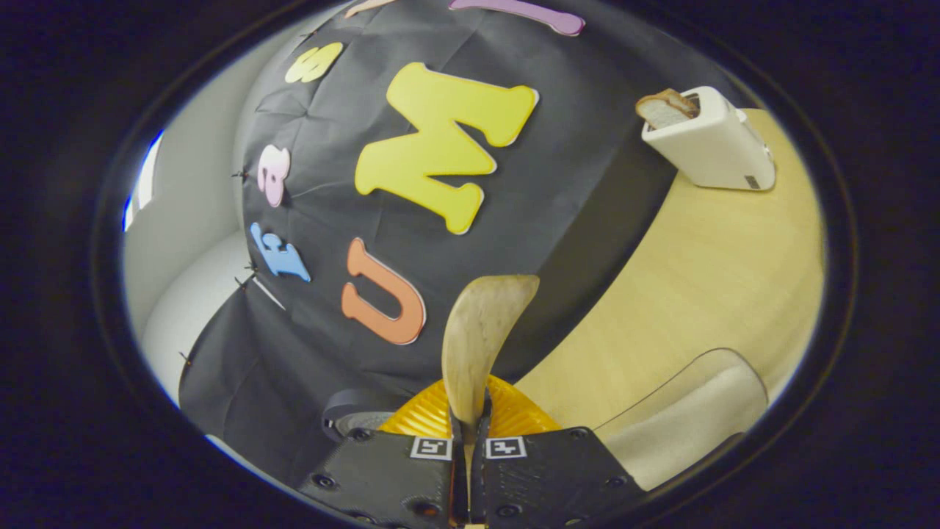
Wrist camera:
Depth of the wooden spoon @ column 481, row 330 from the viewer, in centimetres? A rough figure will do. 9 cm
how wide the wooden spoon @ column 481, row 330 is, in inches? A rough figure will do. 1 in
